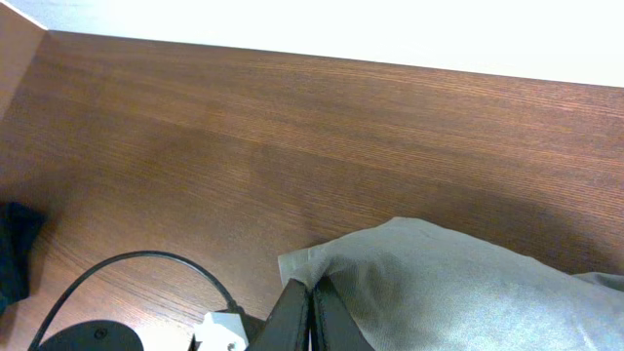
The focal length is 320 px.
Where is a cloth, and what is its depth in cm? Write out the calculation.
Position in the image: (20, 219)
Opposite edges: (22, 206), (22, 298)
Span in the image = 298 − 206 = 92 px
Real span ≈ 15.6 cm
Depth = focal length × real span / span in the image = 320 × 15.6 / 92 = 54.3 cm
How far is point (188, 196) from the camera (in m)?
0.479
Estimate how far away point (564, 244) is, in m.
0.325
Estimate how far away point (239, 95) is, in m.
0.500
